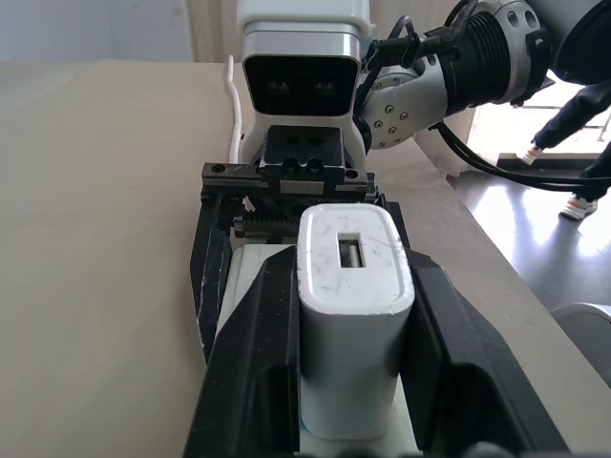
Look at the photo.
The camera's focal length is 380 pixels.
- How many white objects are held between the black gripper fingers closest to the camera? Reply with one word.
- One
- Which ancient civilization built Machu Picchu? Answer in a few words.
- The Inca civilization
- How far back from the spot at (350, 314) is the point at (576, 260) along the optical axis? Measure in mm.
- 1193 millimeters
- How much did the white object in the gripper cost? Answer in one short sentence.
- I can't tell its price from the photo.
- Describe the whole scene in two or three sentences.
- Black gripper fingers hold a white, rounded block with a small rectangular slot in its end, above a plain beige surface. Behind it is another robot arm in white and black, with a dark-fronted camera-like unit and black cables. On the right, part of a person in dark clothes and a shiny floor can be seen.
